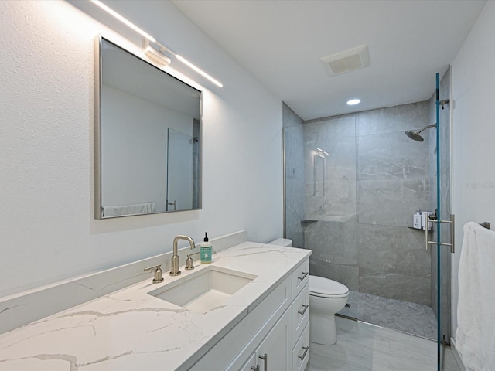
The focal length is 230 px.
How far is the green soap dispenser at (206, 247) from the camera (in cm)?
138.4
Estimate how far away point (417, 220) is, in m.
2.635
